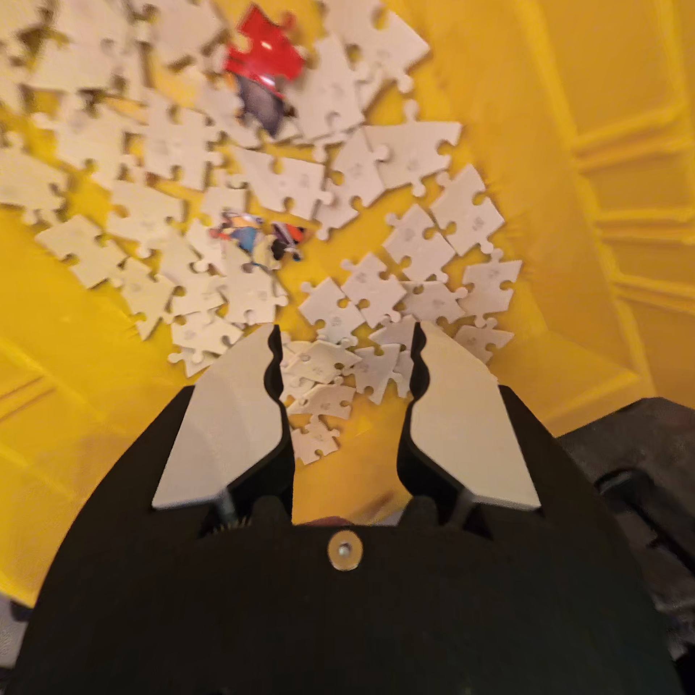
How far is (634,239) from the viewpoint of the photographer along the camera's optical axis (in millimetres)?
86

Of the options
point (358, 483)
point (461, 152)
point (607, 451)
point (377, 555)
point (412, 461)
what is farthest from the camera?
point (607, 451)

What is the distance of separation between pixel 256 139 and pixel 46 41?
0.253 feet

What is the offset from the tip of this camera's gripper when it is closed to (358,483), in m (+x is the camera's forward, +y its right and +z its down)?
(0.021, 0.006, 0.087)

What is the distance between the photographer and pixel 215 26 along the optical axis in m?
0.11

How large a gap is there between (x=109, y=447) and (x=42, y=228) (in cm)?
10.8

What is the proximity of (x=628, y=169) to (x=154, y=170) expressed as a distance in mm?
166

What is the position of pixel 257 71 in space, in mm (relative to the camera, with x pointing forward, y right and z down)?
(109, -34, -103)

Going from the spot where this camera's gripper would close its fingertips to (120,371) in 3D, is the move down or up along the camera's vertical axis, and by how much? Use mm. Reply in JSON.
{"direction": "down", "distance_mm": 22}

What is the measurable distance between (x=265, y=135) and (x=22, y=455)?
14.8cm

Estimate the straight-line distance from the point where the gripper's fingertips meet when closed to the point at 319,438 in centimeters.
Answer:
8.3

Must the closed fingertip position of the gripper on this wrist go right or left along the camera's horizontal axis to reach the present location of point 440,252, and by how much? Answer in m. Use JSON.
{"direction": "right", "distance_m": 0.044}

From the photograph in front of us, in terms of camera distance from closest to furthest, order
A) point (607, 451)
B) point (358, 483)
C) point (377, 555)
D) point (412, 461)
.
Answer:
1. point (377, 555)
2. point (412, 461)
3. point (358, 483)
4. point (607, 451)

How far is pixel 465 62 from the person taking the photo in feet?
0.33

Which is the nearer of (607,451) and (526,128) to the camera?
(526,128)

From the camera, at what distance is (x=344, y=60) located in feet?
0.36

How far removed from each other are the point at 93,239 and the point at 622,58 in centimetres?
19.4

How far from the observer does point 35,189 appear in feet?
0.42

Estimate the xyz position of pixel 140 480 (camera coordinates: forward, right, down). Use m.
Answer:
(0.063, -0.045, 0.029)

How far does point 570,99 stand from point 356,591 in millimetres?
124

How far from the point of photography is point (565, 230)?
0.352ft

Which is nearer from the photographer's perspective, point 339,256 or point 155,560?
point 155,560

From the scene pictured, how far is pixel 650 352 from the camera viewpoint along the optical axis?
10.7 centimetres

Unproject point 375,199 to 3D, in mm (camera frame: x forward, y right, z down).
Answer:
(131, 12, -66)

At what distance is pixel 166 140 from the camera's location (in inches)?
4.77

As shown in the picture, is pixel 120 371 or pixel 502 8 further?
pixel 120 371

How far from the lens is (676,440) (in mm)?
1095
